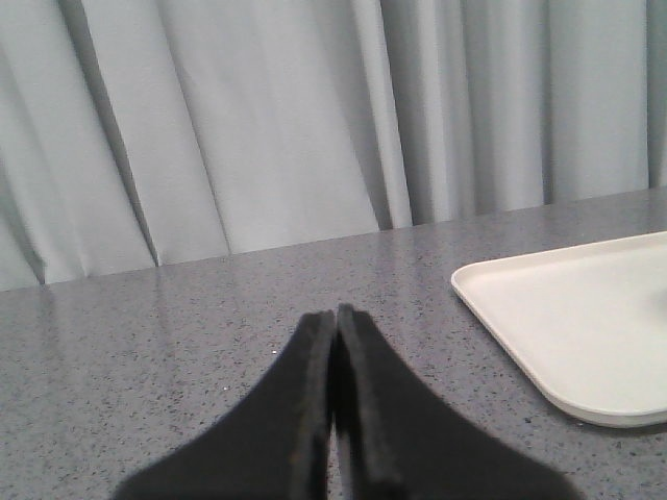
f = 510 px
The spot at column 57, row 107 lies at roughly 56.9 centimeters from the camera.
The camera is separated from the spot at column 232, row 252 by 64.4 centimeters.
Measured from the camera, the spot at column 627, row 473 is 21.9 centimeters away.
